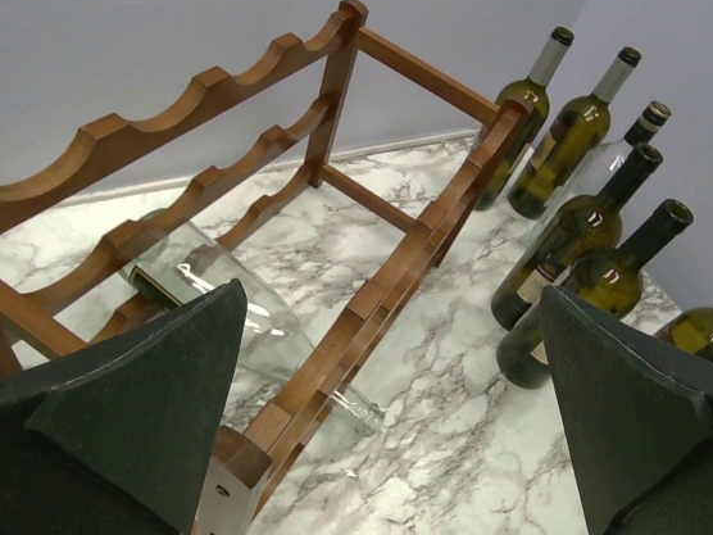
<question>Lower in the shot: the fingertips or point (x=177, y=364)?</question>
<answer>Point (x=177, y=364).</answer>
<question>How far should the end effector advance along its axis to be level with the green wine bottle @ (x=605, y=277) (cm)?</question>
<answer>Roughly 19.5 centimeters.</answer>
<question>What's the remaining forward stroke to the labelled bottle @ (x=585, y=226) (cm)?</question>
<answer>Roughly 26.5 centimeters.</answer>
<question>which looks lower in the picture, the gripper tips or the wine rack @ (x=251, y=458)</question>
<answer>The wine rack @ (x=251, y=458).</answer>
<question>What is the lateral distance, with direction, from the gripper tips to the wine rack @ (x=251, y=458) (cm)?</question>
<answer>Left by 6.5 centimeters.</answer>
